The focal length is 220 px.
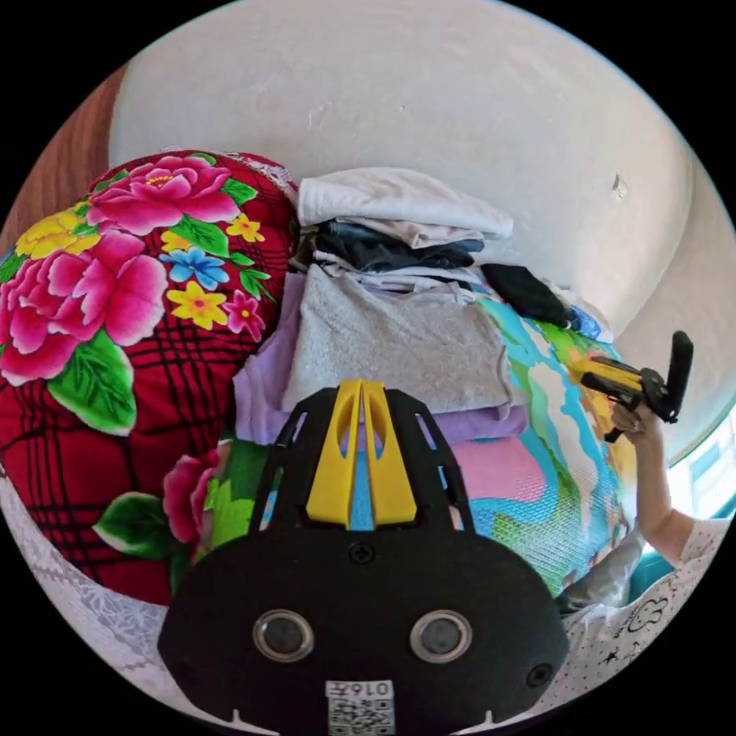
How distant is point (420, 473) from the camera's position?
0.07m

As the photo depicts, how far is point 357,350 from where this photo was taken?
0.823 feet

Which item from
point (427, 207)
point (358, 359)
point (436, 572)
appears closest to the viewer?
point (436, 572)

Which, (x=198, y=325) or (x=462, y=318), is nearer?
(x=198, y=325)

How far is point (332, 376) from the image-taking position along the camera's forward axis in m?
0.22

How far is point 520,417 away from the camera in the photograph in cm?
28.0

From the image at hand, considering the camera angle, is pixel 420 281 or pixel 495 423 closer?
pixel 495 423

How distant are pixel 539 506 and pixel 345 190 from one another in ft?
1.82

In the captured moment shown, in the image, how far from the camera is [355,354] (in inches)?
9.68

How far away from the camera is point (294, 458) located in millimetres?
74

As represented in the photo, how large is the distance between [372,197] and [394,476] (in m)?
0.36

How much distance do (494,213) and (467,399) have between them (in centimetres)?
40.8

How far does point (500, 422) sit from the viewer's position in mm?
265

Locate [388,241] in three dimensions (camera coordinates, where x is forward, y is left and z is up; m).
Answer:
(0.336, -0.033, 0.212)

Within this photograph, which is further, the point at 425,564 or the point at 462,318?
the point at 462,318

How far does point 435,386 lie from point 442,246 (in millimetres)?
273

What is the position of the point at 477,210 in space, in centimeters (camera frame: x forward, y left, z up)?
(33.7, -21.1, 30.8)

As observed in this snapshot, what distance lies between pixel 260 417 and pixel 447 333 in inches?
10.28

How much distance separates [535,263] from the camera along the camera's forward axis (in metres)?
0.87

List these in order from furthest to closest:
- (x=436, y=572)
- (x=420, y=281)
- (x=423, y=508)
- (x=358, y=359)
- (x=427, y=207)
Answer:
1. (x=420, y=281)
2. (x=427, y=207)
3. (x=358, y=359)
4. (x=423, y=508)
5. (x=436, y=572)

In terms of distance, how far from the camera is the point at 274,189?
316 millimetres

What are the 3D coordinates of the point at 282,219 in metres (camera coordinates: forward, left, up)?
(0.330, 0.152, 0.267)

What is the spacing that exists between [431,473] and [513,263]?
1195mm
